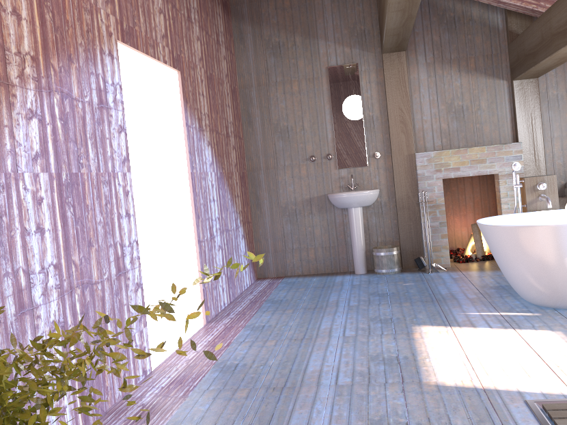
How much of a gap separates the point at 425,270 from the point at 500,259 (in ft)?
6.80

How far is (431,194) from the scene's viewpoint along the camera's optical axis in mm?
6802

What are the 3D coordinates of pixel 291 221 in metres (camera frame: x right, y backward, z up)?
(0.09, -7.25, -0.10)

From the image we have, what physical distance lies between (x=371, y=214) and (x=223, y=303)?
225 cm

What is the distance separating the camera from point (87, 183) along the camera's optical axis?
10.7ft

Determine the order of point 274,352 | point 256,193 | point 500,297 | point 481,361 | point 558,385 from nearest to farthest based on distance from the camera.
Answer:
point 558,385 → point 481,361 → point 274,352 → point 500,297 → point 256,193

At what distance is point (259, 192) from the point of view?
729 centimetres

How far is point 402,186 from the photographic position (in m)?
6.95

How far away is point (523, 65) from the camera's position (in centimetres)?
621

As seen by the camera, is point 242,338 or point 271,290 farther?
point 271,290

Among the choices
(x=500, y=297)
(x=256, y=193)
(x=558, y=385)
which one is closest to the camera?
(x=558, y=385)

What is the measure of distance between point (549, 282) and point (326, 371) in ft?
6.21

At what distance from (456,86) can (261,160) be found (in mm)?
2386

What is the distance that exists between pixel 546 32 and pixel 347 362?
353 cm

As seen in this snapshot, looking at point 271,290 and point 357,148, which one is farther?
point 357,148

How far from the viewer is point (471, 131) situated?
6.90 m

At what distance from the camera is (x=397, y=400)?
3042 mm

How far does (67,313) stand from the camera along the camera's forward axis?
295 cm

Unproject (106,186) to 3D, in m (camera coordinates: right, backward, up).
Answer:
(-1.03, -3.50, 0.15)

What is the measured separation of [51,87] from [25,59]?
23 cm

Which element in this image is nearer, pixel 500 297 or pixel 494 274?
pixel 500 297

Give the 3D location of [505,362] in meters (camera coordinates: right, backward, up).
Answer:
(1.24, -3.47, -0.84)

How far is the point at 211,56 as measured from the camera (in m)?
6.11
